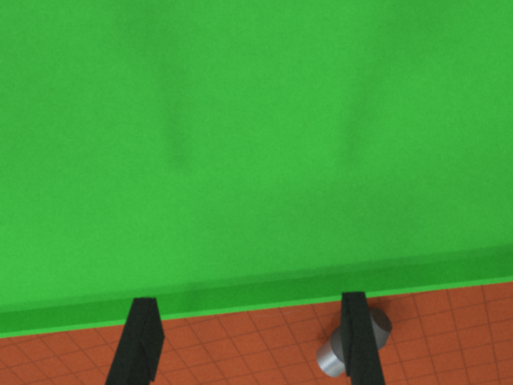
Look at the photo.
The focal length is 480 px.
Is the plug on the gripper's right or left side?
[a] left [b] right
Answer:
[b] right
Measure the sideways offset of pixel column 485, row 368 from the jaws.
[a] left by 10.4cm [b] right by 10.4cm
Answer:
[b] right by 10.4cm
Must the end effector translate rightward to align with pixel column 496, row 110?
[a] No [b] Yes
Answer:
[b] Yes
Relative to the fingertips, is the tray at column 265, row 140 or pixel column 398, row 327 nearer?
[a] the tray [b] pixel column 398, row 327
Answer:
[a] the tray
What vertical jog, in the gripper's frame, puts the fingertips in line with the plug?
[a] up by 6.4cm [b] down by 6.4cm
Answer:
[b] down by 6.4cm
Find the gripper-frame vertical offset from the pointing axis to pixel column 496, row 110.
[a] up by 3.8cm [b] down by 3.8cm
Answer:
[a] up by 3.8cm
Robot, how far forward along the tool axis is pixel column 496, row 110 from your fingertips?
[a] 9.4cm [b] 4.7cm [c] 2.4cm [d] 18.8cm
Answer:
[b] 4.7cm
